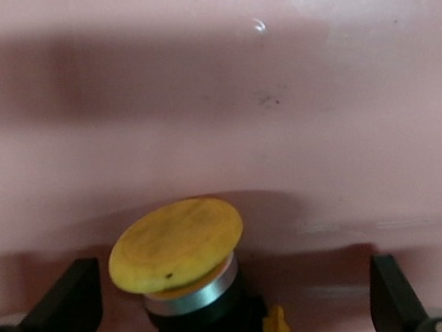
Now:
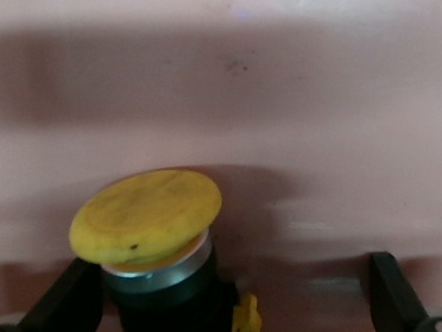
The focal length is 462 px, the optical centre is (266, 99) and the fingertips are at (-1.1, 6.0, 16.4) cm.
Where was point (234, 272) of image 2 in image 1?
[259, 281]
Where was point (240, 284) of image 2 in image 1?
[266, 295]
